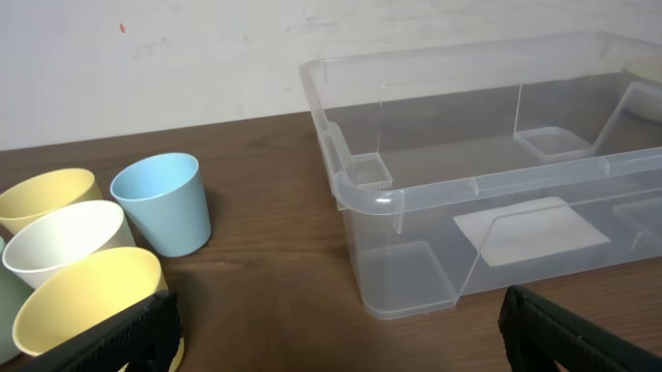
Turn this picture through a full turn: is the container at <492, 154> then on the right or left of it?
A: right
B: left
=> A
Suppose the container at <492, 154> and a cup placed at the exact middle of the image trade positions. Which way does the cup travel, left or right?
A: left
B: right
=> B
